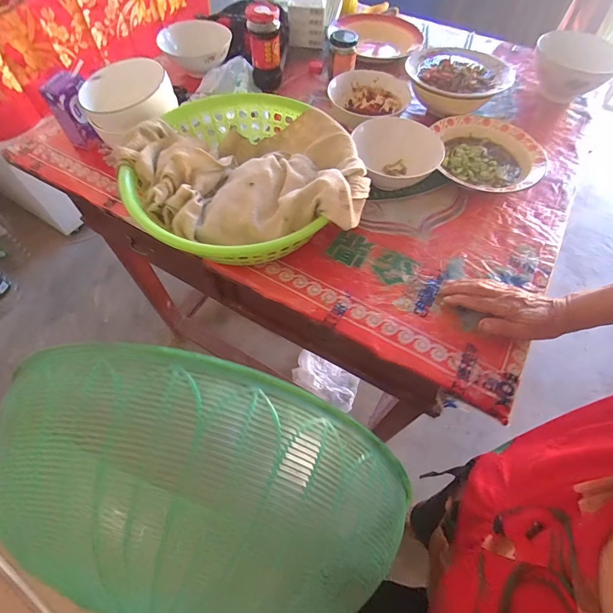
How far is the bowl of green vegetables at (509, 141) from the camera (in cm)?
64.4
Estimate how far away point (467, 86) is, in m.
0.664
